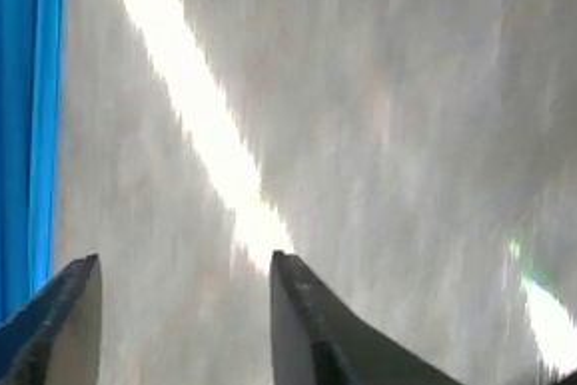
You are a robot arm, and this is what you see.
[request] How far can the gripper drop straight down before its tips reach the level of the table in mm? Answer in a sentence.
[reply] The fingertips are 99 millimetres off the table.
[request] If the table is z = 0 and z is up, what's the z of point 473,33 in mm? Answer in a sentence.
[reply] Relative to the table, the height of point 473,33 is 0 millimetres.
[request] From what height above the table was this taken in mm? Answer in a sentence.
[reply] The lens's height over the table is 230 millimetres.
